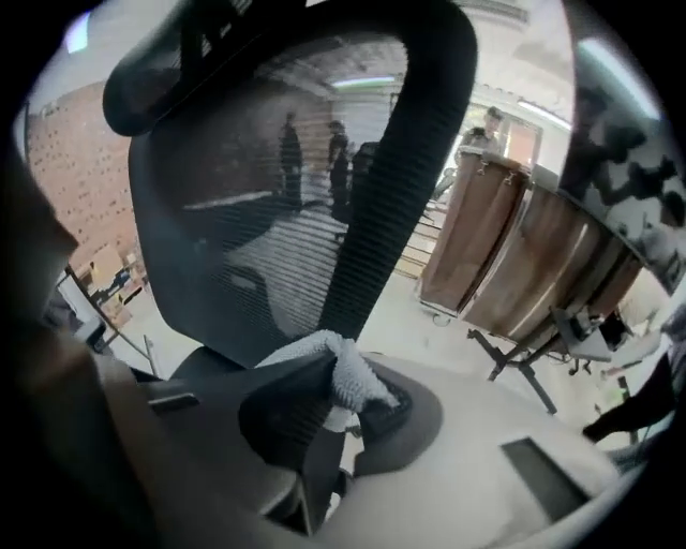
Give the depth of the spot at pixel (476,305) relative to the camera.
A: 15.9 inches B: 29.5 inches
B
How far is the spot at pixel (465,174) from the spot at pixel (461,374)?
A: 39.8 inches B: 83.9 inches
A
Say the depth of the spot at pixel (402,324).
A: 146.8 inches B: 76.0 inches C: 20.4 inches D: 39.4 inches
D
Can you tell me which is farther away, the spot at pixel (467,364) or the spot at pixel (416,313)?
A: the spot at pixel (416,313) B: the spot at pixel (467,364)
A
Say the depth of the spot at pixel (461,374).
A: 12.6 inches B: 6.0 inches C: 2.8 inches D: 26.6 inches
D
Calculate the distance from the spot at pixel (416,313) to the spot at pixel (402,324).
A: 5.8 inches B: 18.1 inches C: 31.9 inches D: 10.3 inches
A
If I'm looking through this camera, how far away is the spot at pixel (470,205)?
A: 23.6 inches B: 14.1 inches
A
